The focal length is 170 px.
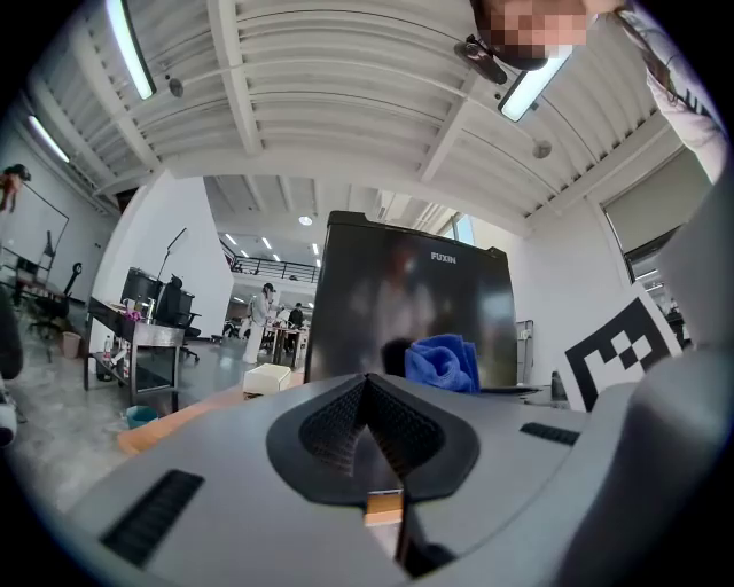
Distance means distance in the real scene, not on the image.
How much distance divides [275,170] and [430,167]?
1687 millimetres

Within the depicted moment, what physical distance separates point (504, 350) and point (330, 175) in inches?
81.78

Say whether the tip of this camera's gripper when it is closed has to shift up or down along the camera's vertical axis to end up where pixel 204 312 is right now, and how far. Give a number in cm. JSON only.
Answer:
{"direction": "down", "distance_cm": 47.5}

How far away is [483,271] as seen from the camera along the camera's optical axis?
0.308 meters

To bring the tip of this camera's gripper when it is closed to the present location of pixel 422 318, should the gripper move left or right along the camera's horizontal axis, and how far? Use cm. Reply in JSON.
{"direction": "right", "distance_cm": 8.2}

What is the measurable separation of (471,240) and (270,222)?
271.76 inches

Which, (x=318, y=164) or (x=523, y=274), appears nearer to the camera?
(x=318, y=164)

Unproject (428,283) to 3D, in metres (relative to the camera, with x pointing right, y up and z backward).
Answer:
(0.105, 0.013, -0.278)

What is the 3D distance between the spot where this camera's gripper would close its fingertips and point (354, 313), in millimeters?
145

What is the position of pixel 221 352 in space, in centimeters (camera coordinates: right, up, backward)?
(-323.7, -137.9, -315.2)

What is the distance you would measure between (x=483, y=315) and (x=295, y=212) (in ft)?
24.128

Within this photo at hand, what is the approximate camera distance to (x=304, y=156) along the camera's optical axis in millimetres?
1562

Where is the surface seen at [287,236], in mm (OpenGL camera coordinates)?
(-2975, 2111, -6150)

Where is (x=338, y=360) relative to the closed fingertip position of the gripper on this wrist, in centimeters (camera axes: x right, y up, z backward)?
(-4.5, -4.3, -12.1)

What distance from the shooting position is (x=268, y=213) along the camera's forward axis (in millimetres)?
6053

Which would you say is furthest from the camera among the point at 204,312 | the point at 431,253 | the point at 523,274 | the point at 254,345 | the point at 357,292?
the point at 204,312

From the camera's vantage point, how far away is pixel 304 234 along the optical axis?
6.258m

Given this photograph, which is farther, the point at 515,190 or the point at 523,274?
the point at 523,274

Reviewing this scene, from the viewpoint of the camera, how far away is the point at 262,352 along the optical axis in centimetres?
428.4

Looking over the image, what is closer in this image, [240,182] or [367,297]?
[367,297]

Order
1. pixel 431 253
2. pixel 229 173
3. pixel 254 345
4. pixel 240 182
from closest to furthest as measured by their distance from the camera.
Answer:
pixel 431 253, pixel 229 173, pixel 254 345, pixel 240 182

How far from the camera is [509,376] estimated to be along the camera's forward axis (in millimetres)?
268

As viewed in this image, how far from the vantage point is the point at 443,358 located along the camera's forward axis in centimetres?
15.4

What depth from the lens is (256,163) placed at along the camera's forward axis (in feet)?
4.874

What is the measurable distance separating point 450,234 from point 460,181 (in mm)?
3515

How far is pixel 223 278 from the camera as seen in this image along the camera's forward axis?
435.8cm

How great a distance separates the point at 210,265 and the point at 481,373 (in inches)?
211.89
